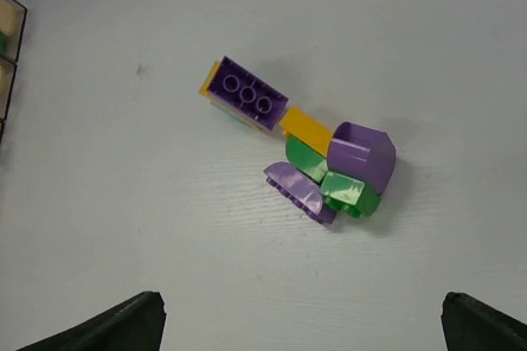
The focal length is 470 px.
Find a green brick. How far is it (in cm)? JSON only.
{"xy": [345, 193], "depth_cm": 32.9}
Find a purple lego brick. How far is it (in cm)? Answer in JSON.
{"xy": [295, 185], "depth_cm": 36.4}
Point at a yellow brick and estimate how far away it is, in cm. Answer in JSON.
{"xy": [297, 125], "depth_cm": 37.4}
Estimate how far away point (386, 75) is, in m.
0.388
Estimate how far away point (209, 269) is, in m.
0.418
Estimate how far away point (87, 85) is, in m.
0.528
